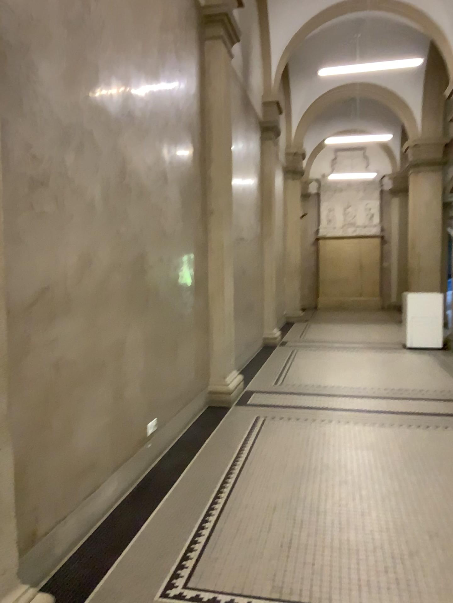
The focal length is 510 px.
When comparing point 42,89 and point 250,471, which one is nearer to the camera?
point 42,89

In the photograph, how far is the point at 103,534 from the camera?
284cm

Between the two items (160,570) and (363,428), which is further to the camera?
(363,428)

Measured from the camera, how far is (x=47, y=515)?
2467 mm

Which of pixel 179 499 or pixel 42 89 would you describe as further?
pixel 179 499

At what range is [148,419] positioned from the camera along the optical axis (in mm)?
3832

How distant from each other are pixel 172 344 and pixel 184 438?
0.82m

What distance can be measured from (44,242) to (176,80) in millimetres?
2663

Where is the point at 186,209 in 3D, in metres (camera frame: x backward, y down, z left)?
(-4.76, -0.85, 0.39)

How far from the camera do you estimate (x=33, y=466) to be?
2.35 m

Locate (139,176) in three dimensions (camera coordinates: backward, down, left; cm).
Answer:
(-362, -88, 63)

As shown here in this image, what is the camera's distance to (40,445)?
2.40 meters

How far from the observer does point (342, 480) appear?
3.50m

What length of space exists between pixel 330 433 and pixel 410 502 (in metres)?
1.31

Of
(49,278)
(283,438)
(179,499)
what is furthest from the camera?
(283,438)

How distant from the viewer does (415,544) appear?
2.70m

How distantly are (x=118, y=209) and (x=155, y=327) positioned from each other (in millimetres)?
1079

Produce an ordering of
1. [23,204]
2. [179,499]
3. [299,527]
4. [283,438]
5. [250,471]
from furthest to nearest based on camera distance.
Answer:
1. [283,438]
2. [250,471]
3. [179,499]
4. [299,527]
5. [23,204]

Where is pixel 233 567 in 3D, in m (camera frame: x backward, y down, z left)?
(-2.51, 1.33, -0.03)

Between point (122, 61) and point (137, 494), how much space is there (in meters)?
2.87

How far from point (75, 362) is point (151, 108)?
213 cm

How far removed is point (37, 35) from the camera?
2.36 m

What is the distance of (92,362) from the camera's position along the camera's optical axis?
9.57 ft
